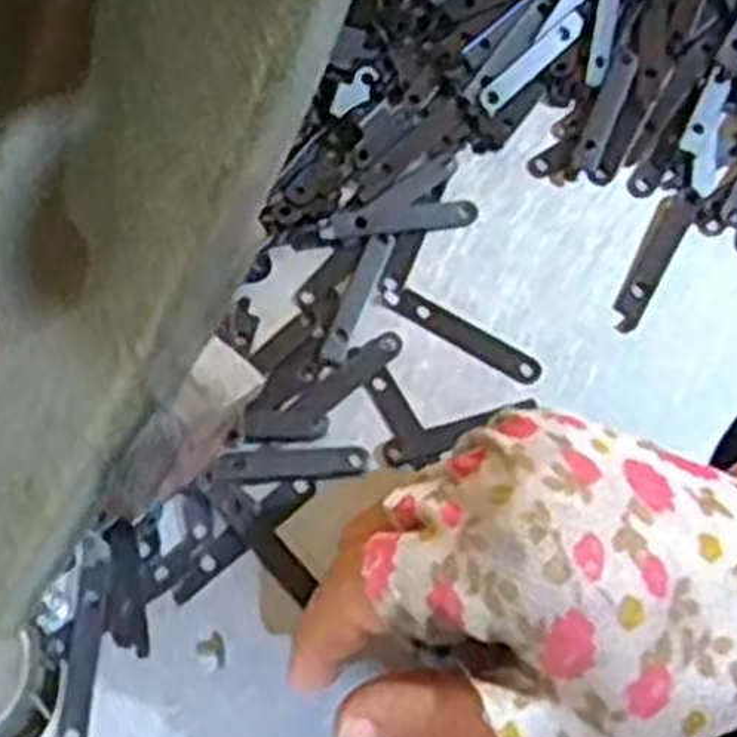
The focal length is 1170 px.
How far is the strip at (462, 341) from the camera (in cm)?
37.5
